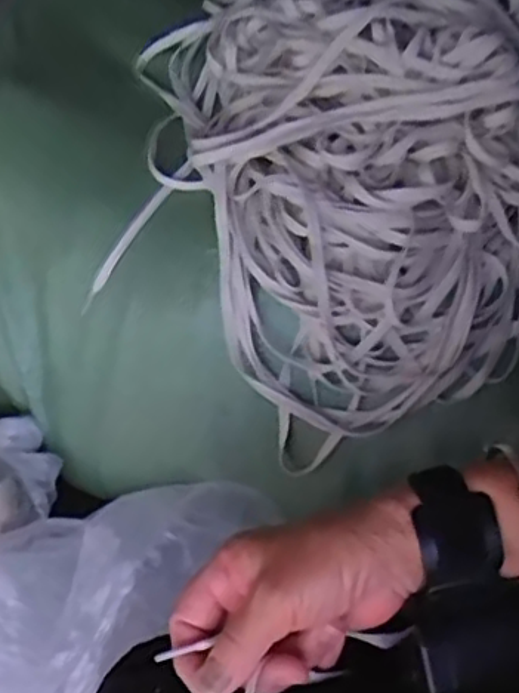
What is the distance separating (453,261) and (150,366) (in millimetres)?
229

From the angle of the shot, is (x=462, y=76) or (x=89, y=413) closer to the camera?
(x=462, y=76)

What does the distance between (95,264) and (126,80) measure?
200mm

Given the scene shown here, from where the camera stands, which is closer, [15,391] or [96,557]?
[96,557]

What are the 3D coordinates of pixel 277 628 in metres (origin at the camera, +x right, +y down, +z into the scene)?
(0.008, 0.126, 0.361)

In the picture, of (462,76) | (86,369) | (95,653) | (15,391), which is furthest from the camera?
(15,391)

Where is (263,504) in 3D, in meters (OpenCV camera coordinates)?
(0.003, 0.105, 0.541)

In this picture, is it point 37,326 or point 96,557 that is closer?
point 96,557

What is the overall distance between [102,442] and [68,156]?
0.22m

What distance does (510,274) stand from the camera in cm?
57.5

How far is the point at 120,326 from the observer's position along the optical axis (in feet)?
2.02

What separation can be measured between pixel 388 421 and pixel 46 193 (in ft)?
1.00

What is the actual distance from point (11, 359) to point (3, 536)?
14.7 centimetres

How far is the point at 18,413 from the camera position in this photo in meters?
0.71

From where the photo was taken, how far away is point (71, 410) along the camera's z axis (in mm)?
657

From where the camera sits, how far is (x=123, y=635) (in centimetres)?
44.3

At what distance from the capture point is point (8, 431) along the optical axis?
27.32 inches

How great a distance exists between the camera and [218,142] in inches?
23.68

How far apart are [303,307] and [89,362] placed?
179mm

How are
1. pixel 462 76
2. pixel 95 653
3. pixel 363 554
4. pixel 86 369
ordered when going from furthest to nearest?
pixel 86 369
pixel 462 76
pixel 95 653
pixel 363 554

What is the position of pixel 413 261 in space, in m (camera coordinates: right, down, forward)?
(0.103, -0.056, 0.557)

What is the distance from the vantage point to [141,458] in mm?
648

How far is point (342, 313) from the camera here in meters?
0.56
